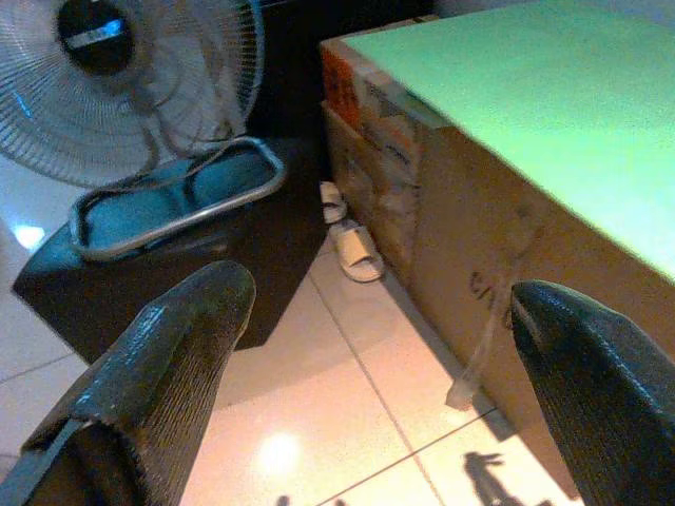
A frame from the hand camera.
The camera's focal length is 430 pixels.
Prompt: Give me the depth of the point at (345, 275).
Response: 1009 mm

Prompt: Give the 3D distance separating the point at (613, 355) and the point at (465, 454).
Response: 769 mm

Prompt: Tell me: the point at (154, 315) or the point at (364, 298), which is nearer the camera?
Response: the point at (154, 315)

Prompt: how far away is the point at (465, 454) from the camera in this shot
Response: 741 mm

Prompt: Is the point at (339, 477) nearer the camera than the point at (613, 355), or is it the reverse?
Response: the point at (613, 355)

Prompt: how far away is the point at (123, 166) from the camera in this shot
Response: 743 mm

